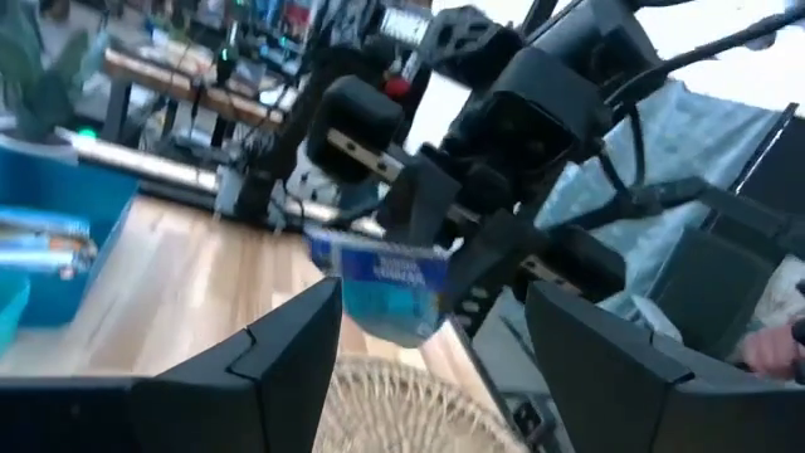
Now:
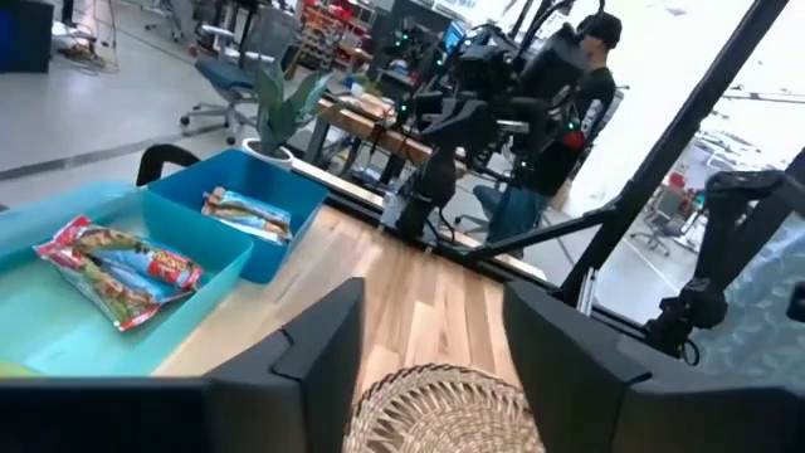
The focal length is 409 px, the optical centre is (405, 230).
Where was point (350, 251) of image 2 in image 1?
[183, 249]
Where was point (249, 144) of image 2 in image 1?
[3, 131]
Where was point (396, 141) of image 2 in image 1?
[222, 102]
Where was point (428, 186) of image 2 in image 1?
[265, 161]
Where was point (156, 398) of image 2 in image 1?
on the gripper
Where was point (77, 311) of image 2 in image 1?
out of view
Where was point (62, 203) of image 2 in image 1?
out of view
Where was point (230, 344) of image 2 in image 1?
hidden
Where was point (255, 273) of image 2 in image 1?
[45, 315]
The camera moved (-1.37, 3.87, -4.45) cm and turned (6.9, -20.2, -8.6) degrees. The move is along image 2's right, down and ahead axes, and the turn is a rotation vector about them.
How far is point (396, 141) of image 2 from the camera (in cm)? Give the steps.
Match in image 1: (222, 102)
Lens distortion: small
Without the rotation = (222, 102) rotated by (-6.9, 20.2, 8.6) degrees = (395, 150)
Parallax in y = 150 - 141 = 9 px, too small to triangulate
Depth by eye ≈ 201.3 cm
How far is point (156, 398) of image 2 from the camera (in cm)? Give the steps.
Match in image 1: it moves with the camera, so can't triangulate
Depth by eye ≈ 3.3 cm
